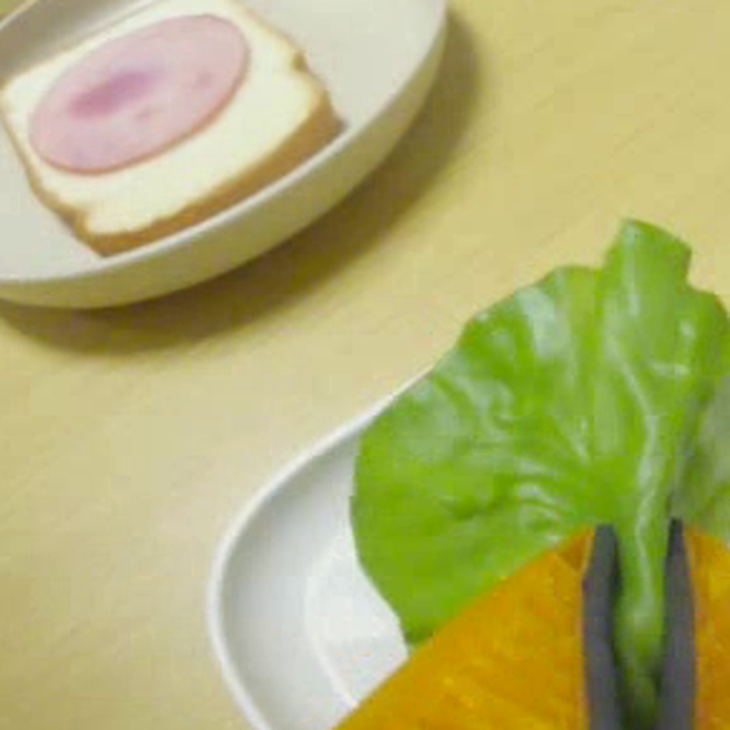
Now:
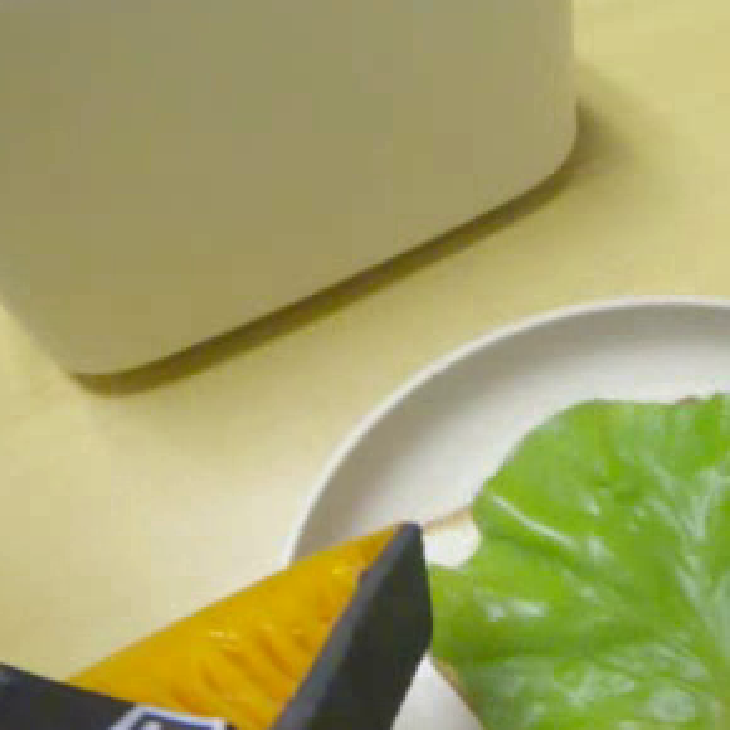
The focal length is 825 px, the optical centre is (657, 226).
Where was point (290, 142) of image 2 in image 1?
out of view
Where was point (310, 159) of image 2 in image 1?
out of view
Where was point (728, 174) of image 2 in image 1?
out of view
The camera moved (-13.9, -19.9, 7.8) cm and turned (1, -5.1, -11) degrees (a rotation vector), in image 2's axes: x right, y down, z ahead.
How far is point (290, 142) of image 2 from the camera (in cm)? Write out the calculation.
In image 1: out of view, so can't triangulate
Estimated depth ≈ 21.4 cm
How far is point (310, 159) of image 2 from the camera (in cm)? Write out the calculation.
In image 1: out of view, so can't triangulate
Estimated depth ≈ 22.3 cm
